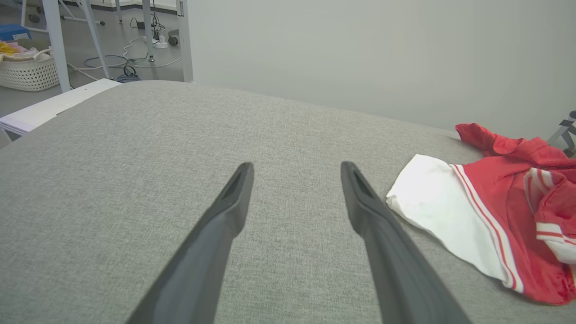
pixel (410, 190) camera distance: 9.8 inches
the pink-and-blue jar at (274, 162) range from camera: not found
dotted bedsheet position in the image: can't see any dotted bedsheet
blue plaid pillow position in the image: blue plaid pillow not found
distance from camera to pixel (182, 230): 7.1 inches
